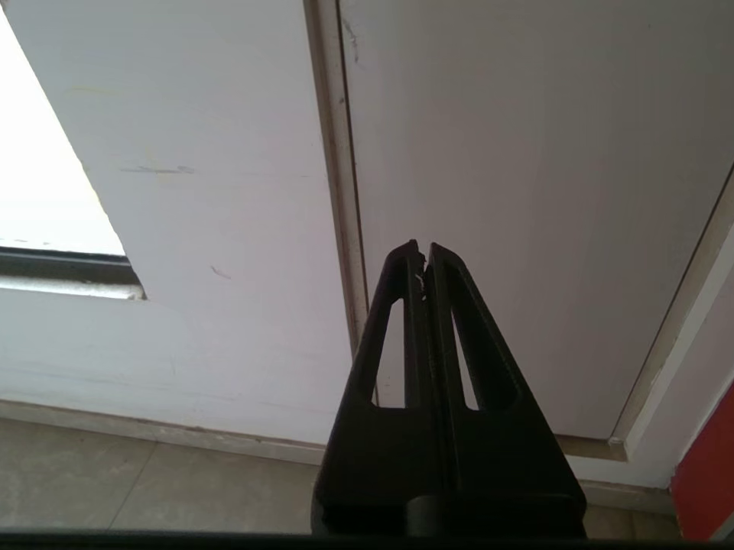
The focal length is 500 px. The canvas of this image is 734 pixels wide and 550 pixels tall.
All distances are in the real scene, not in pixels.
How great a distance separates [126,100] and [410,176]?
0.40m

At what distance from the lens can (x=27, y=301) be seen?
41.56 inches

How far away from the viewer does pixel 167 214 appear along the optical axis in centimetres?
81.3

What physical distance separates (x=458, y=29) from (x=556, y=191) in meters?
0.25

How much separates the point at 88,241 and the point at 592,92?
0.93 metres

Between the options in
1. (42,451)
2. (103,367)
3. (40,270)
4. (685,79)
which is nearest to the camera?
(685,79)

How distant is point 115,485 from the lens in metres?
1.25

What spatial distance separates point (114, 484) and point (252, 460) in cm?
34.6

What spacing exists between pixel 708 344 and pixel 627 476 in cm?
42.5

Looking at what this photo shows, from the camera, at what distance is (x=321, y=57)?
619 millimetres

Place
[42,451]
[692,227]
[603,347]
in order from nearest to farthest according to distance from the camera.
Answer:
1. [692,227]
2. [603,347]
3. [42,451]

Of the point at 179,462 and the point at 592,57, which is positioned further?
the point at 179,462

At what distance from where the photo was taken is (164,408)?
4.049 feet

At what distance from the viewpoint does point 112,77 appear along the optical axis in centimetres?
67.3

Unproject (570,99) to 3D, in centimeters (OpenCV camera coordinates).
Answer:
(24.7, -21.2, 59.8)

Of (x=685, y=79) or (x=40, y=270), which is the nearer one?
(x=685, y=79)

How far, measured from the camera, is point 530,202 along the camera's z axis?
2.289 feet

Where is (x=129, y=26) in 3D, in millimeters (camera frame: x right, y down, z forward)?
(-292, -307, 623)

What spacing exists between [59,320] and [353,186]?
0.76 metres

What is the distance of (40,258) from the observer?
1.04m

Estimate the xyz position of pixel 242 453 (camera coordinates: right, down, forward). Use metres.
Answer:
(-0.315, 0.454, 1.271)

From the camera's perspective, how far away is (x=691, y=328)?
762 mm
